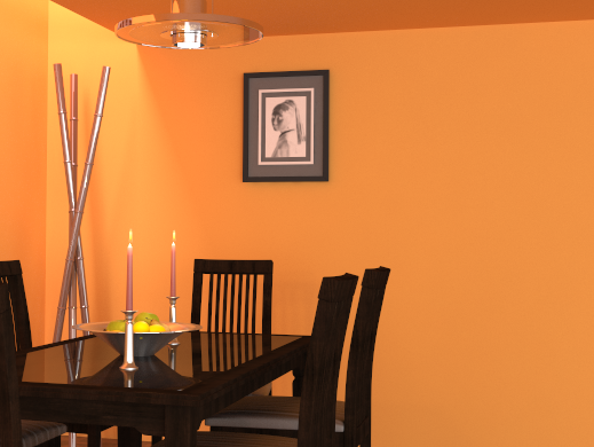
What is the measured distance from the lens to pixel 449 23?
4000 mm

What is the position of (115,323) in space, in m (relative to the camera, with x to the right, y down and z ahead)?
(-0.46, 0.25, 2.55)

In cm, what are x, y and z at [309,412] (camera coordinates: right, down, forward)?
(2, 39, 211)

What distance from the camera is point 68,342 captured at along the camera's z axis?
2866 mm

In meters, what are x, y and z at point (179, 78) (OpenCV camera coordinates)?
(-0.50, -0.62, 4.31)

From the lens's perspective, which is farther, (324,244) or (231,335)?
(324,244)

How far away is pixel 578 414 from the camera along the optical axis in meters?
3.95

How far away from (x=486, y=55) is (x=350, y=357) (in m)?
1.80

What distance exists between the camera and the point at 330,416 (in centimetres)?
236

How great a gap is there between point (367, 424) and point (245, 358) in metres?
0.52

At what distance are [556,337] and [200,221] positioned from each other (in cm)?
150

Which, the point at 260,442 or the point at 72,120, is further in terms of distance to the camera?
the point at 72,120

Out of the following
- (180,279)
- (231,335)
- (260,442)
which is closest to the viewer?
(260,442)

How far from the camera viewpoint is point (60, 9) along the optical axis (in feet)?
14.6

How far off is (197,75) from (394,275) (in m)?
1.18

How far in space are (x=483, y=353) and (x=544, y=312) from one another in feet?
0.92

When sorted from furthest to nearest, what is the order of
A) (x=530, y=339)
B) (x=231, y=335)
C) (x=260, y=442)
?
1. (x=530, y=339)
2. (x=231, y=335)
3. (x=260, y=442)

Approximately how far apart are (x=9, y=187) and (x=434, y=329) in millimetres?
1815

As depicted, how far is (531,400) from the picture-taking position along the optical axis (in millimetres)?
3986

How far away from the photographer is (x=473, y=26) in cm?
405

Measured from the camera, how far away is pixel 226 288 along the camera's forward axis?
140 inches

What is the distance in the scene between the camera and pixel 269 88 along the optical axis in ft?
13.8

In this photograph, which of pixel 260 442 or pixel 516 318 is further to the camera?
pixel 516 318
